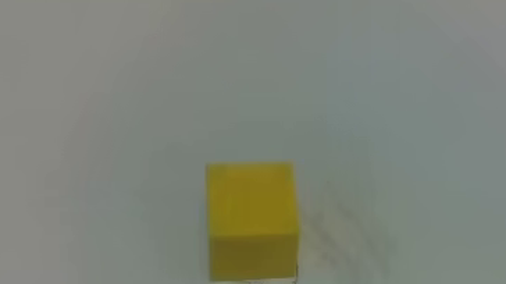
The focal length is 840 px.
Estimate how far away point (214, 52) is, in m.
0.454
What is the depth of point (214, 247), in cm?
35.6
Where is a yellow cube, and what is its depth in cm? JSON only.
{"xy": [250, 195], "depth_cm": 36.1}
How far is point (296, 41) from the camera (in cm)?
46.3
